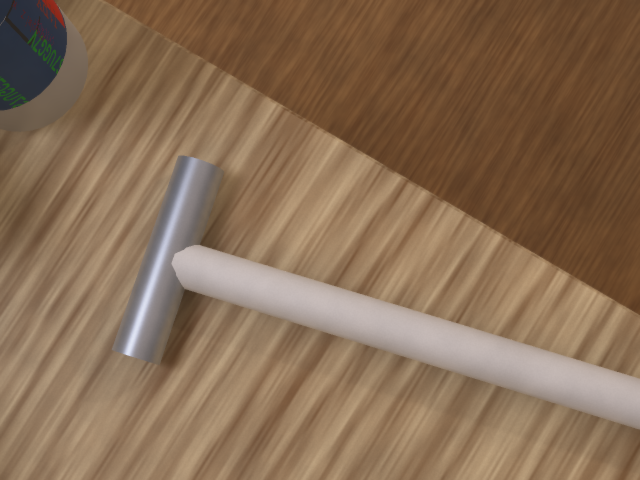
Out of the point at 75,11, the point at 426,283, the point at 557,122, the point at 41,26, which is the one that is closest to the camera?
the point at 41,26

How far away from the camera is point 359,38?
55.31 inches

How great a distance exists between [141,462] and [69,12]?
260 millimetres

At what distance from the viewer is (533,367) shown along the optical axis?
21.27 inches

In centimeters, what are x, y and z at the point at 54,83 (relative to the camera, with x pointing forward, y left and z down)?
(57.4, 14.3, -8.4)

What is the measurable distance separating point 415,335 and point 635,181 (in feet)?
2.886

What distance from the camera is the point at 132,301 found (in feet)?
1.848

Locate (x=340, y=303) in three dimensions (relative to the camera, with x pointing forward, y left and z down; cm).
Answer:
(55.3, -1.1, 3.3)

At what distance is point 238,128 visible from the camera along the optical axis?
1.969ft

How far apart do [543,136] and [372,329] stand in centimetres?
87.2

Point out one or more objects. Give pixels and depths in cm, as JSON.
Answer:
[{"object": "hammer", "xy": [339, 312], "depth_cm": 55.2}]

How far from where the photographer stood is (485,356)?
543 millimetres

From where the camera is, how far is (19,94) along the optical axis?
55.6 cm

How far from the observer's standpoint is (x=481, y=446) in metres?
0.560

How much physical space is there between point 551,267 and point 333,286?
118mm

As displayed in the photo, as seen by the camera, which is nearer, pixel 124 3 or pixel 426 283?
pixel 426 283

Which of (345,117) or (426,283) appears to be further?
(345,117)

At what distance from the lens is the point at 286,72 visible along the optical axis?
1.404m
